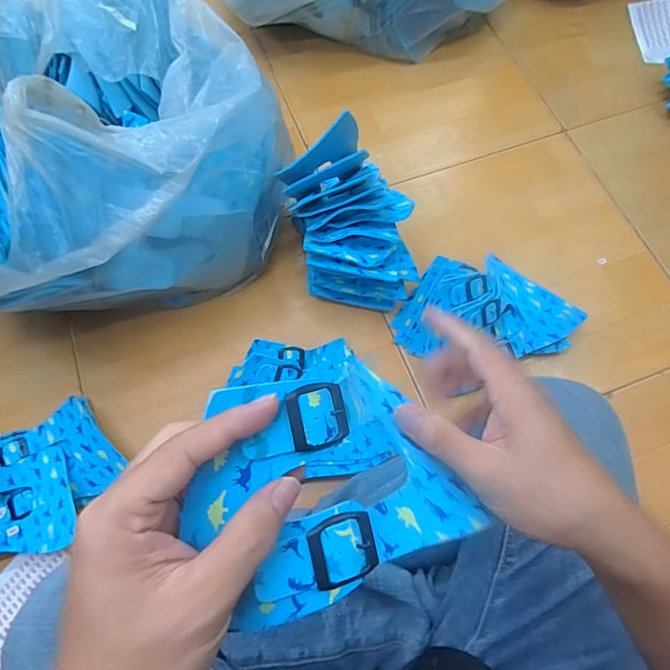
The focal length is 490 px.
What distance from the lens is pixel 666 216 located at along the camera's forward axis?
28.80 inches

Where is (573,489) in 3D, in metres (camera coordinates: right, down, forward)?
(0.121, 0.078, 0.247)

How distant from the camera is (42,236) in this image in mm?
413

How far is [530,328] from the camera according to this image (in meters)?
0.630

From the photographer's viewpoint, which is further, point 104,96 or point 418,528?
point 104,96

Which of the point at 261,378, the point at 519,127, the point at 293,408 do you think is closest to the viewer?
the point at 293,408

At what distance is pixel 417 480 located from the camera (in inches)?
10.39

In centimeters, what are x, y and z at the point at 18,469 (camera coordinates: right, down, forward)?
(-35.7, 15.2, 55.0)

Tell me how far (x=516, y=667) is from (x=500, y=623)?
0.101 ft

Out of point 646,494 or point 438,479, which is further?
point 646,494

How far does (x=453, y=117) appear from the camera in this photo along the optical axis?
32.04 inches

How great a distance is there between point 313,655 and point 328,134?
1.640 feet

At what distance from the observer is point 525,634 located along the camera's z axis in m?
0.387

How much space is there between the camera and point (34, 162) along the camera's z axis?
398mm

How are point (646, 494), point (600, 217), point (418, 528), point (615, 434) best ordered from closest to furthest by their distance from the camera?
point (418, 528) < point (615, 434) < point (646, 494) < point (600, 217)

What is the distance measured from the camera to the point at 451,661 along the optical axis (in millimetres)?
400

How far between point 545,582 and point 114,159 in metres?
0.507

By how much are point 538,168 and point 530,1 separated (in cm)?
38.8

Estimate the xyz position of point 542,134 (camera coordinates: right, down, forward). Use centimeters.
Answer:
(33.8, -32.6, 79.4)

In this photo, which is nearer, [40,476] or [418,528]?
[418,528]

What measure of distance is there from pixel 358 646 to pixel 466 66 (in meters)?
0.883

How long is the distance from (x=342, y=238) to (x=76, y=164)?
0.285 metres

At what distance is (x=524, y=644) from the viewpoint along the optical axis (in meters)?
0.383
